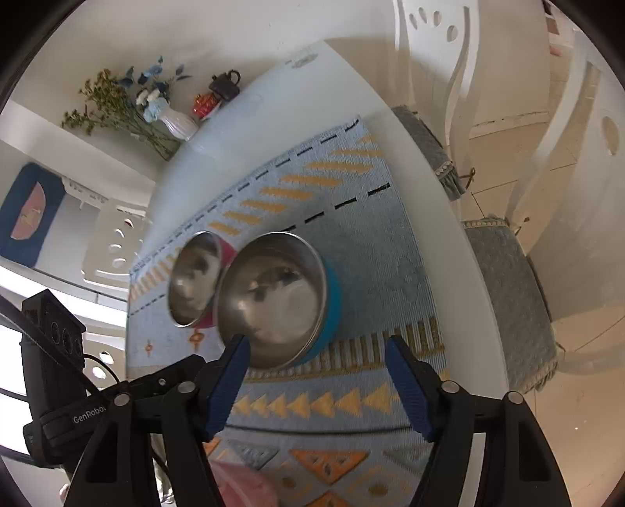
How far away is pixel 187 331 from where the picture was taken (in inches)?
13.31

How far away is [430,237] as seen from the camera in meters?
0.197

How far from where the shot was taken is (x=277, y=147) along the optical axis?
35.6 cm

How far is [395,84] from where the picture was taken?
0.569 meters

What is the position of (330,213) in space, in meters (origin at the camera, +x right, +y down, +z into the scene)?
(0.017, -0.070, 0.259)

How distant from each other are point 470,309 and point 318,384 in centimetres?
15.1

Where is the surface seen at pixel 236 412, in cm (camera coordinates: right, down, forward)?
(-9.7, 16.5, 25.0)

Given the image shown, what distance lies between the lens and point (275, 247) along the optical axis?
209mm

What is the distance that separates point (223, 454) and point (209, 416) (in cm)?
27.2

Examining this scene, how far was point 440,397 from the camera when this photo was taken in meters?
0.070

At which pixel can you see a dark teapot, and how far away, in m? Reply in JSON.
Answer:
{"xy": [225, 85], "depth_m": 0.559}

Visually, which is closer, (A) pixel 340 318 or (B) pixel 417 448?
(B) pixel 417 448

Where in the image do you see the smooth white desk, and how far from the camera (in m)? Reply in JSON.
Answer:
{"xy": [242, 129], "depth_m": 0.458}

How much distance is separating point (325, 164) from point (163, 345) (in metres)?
0.410

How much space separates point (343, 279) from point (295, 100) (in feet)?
1.310

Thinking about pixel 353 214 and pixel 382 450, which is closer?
pixel 382 450

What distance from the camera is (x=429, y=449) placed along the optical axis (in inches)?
5.61

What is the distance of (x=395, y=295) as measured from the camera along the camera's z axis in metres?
0.199

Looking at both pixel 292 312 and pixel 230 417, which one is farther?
pixel 230 417
